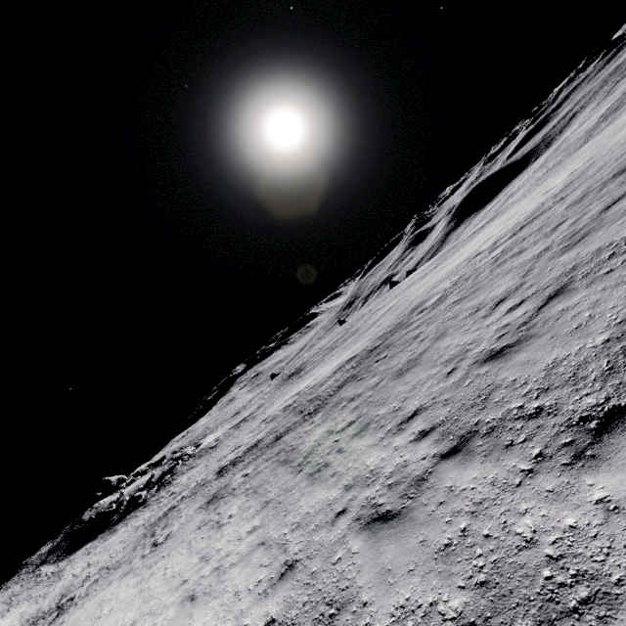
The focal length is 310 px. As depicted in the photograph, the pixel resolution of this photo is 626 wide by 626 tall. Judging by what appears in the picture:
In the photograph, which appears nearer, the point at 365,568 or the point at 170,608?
the point at 365,568

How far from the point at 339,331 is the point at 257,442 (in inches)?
969

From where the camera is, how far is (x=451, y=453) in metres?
5.23

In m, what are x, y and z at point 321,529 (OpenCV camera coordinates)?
(0.17, 4.33, 6.26)

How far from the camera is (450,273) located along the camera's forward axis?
18.6 metres

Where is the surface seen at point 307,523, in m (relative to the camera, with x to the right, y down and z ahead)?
(-0.12, 4.63, 6.88)

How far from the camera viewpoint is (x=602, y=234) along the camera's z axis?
7363mm

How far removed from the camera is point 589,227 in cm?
823

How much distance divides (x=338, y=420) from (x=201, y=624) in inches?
260

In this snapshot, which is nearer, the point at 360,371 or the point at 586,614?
the point at 586,614

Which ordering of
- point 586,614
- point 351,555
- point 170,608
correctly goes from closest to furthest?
point 586,614
point 351,555
point 170,608

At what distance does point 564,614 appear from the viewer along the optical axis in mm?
2523

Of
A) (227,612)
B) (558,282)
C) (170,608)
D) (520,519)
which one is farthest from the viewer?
(170,608)

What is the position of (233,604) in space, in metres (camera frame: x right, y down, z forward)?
(-1.57, 5.75, 6.16)

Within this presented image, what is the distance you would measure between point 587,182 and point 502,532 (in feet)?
45.2

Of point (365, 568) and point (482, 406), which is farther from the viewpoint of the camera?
point (482, 406)

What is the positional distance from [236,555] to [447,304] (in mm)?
11340

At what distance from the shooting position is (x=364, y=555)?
4.76m

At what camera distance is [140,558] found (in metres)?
14.3

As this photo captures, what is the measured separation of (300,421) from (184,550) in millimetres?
7068

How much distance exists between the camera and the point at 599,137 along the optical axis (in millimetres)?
20062

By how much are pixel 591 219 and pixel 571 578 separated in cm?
931

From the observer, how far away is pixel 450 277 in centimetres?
1759
